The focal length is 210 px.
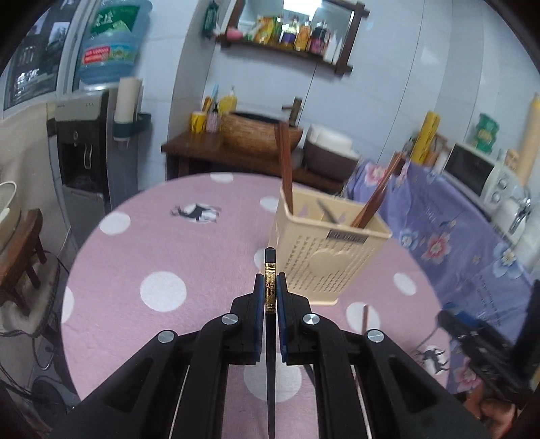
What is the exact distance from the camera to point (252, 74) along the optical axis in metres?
0.926

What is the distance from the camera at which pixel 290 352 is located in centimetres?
6.0

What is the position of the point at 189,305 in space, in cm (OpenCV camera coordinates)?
(-11.1, 10.7, 25.2)

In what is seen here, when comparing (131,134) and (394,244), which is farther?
(131,134)

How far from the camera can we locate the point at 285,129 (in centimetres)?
21.0

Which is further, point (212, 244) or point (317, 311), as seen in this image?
point (212, 244)

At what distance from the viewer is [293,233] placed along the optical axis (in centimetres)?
21.0

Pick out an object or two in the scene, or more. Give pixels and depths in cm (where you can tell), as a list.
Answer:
- pink polka-dot desk (162,256): 30.4 cm
- black chopstick (270,287)
- cream utensil basket (313,256): 23.3 cm

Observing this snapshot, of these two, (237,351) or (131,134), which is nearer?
(237,351)

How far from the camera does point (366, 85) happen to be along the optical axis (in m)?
0.928

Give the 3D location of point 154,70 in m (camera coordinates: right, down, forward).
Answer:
(-0.490, -0.656, 0.575)

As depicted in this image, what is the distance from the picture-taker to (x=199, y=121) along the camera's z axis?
927mm

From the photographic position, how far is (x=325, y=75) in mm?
919

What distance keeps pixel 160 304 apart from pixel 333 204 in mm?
273

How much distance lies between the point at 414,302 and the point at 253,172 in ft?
2.325

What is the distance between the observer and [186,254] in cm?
32.4

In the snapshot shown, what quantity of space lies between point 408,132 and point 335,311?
1.368 metres

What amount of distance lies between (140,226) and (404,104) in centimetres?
150.2
